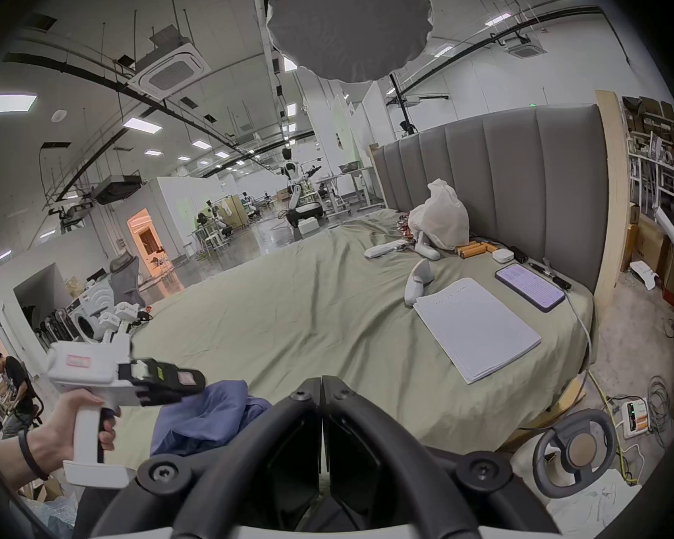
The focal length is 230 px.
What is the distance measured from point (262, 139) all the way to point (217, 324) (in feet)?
25.42

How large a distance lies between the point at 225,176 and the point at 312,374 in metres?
7.83

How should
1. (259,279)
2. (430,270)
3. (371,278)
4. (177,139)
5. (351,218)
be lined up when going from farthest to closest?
(177,139), (351,218), (259,279), (371,278), (430,270)

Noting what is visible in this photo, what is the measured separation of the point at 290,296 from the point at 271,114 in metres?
7.81

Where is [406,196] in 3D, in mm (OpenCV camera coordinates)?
(317, -335, 970)

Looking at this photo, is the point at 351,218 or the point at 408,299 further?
the point at 351,218

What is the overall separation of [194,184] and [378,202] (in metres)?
5.98

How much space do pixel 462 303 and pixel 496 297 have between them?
3.14 inches

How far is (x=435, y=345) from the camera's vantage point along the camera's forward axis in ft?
1.09

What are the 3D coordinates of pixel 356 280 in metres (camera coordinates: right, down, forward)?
(0.054, 0.030, 0.614)

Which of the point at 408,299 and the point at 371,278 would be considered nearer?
the point at 408,299

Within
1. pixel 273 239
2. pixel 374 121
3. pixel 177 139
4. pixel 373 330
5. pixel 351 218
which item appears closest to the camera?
pixel 373 330

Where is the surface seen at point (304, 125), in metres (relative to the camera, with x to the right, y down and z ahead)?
(-0.996, -4.693, 6.345)

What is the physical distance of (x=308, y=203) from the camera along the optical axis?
427.5cm

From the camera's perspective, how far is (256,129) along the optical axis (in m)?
6.34

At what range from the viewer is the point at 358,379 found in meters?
0.32

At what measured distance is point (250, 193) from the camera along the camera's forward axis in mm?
6761

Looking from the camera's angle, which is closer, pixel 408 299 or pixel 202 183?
pixel 408 299

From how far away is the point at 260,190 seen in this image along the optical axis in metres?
6.79

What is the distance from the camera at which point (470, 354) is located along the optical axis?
287mm

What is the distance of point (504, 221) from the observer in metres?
0.49

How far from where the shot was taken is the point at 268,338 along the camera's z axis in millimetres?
491

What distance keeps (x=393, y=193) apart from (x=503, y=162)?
0.71 meters
